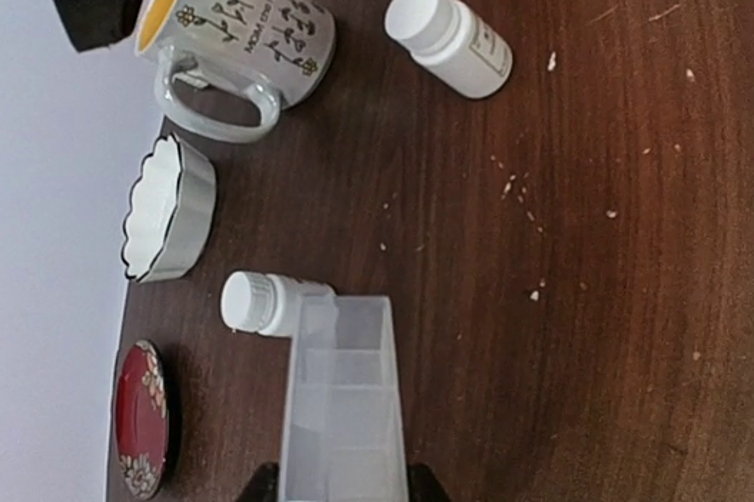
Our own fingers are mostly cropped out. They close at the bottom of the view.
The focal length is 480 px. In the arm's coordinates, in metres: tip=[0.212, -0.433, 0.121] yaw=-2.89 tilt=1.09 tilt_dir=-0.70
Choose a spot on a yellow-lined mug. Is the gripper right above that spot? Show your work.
Yellow-lined mug: at (226, 27)
Spot straight below the gripper: (551, 446)
Gap right in the image ≈ -0.120 m
Gap up in the image ≈ 0.231 m
Image right, in the arm's axes = (cos(yaw), sin(yaw)) = (cos(-2.89), sin(-2.89)) = (-0.969, -0.249)
Image up, in the arm's axes = (-sin(yaw), cos(yaw)) = (0.249, -0.969)
Move = gap right × image right + gap up × image up = -0.120 × (-0.969, -0.249) + 0.231 × (0.249, -0.969) = (0.174, -0.194) m
Goal = tip + move = (0.212, -0.433) + (0.174, -0.194) = (0.386, -0.627) m
Length of the move = √(0.174² + (-0.194)²) = 0.261 m
Lined up (within 0.02 m)? 0.261 ≥ 0.02, so no
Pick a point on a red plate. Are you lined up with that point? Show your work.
Red plate: at (140, 421)
Spot straight below the gripper: (551, 446)
Gap right in the image ≈ -0.410 m
Gap up in the image ≈ 0.000 m
Image right, in the arm's axes = (cos(yaw), sin(yaw)) = (cos(-2.89), sin(-2.89)) = (-0.969, -0.249)
Image up, in the arm's axes = (-sin(yaw), cos(yaw)) = (0.249, -0.969)
Move = gap right × image right + gap up × image up = -0.410 × (-0.969, -0.249) + 0.000 × (0.249, -0.969) = (0.397, 0.102) m
Goal = tip + move = (0.212, -0.433) + (0.397, 0.102) = (0.609, -0.331) m
Length of the move = √(0.397² + 0.102²) = 0.410 m
Lined up (within 0.02 m)? 0.410 ≥ 0.02, so no
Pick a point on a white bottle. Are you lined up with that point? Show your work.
White bottle: at (445, 36)
Spot straight below the gripper: (551, 446)
Gap right in the image ≈ 0.002 m
Gap up in the image ≈ 0.157 m
Image right, in the arm's axes = (cos(yaw), sin(yaw)) = (cos(-2.89), sin(-2.89)) = (-0.969, -0.249)
Image up, in the arm's axes = (-sin(yaw), cos(yaw)) = (0.249, -0.969)
Move = gap right × image right + gap up × image up = 0.002 × (-0.969, -0.249) + 0.157 × (0.249, -0.969) = (0.037, -0.153) m
Goal = tip + move = (0.212, -0.433) + (0.037, -0.153) = (0.249, -0.586) m
Length of the move = √(0.037² + (-0.153)²) = 0.157 m
Lined up (within 0.02 m)? 0.157 ≥ 0.02, so no
